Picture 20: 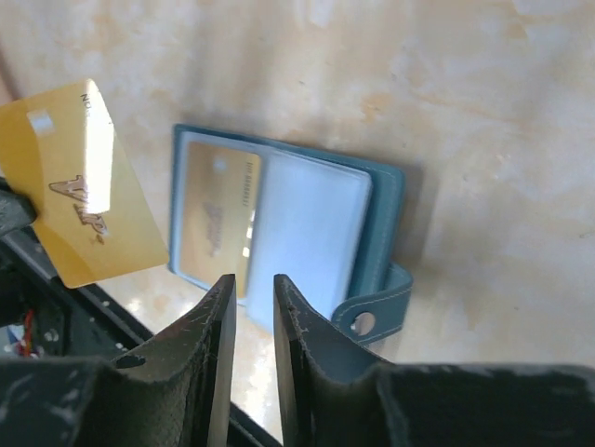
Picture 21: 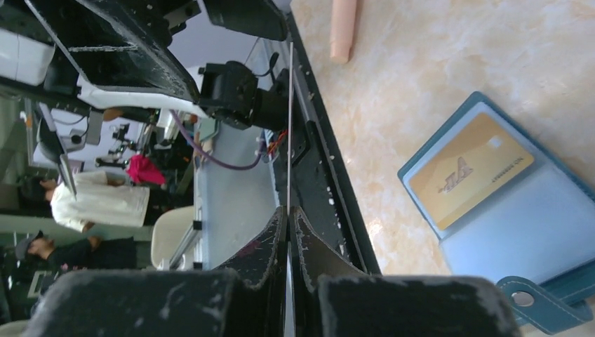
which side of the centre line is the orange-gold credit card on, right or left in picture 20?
Left
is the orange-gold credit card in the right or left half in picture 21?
Right
